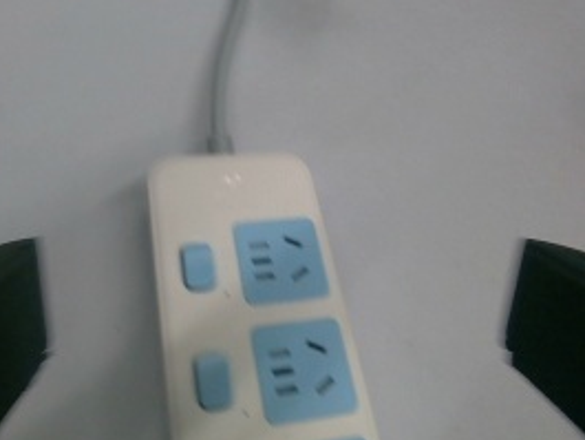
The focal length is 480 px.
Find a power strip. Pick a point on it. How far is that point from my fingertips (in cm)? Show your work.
Where the fingertips would meet: pixel (275, 251), depth ~ 11.2 cm
Power strip: pixel (261, 323), depth ~ 17.6 cm
Ahead = object depth - fingertip depth = 17.6 - 11.2 = 6.4 cm
Right of the fingertips ~ 0.1 cm
Down from the fingertips ~ 3.1 cm
Straight-line distance = sqrt(ahead**2 + right**2 + down**2) = sqrt(6.4**2 + 0.1**2 + 3.1**2) = 7.1 cm
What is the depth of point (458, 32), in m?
0.31
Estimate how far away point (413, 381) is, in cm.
20.4
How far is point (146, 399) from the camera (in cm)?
18.4
